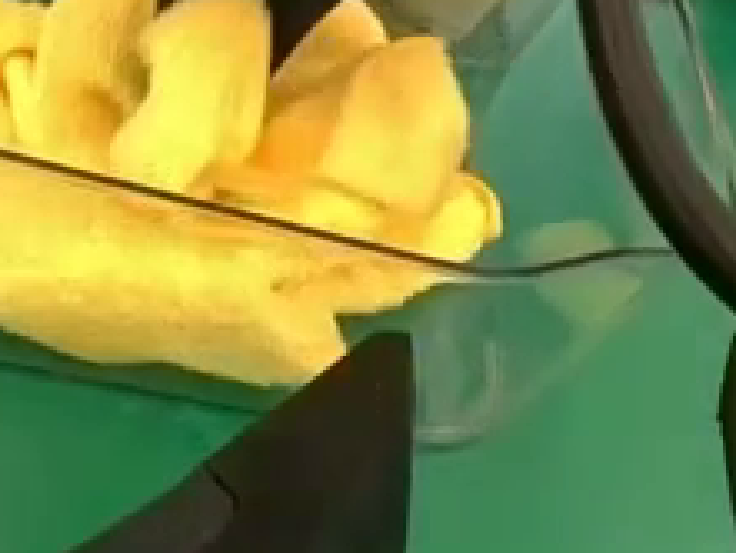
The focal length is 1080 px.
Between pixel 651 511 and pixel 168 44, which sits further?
pixel 651 511

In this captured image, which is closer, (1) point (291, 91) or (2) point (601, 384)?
(1) point (291, 91)

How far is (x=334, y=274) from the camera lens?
0.256m

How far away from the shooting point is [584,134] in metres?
0.426

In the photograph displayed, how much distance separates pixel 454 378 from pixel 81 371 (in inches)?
4.27

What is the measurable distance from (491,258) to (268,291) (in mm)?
126

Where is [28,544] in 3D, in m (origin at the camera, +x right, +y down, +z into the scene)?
(-0.077, 0.060, 0.255)

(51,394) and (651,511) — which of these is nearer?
(51,394)

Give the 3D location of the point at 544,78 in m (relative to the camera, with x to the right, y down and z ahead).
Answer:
(0.072, -0.081, 0.432)

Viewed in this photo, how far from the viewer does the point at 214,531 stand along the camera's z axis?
6.7 cm

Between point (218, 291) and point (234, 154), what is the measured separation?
0.109 feet

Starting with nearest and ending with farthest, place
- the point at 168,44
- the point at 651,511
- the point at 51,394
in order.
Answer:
the point at 168,44 < the point at 51,394 < the point at 651,511

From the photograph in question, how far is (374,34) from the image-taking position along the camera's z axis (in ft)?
0.890

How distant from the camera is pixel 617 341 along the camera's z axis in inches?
14.44

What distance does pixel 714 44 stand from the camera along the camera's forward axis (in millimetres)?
512

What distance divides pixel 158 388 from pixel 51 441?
30 mm

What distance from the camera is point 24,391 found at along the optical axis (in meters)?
0.276

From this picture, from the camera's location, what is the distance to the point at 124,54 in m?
0.253

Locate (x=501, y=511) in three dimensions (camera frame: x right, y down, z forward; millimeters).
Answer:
(38, 66, 308)

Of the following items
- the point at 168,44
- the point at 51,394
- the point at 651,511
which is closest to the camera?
the point at 168,44

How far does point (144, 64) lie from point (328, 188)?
2.00 inches

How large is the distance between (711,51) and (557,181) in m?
0.159

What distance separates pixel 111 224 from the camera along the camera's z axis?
0.246 m
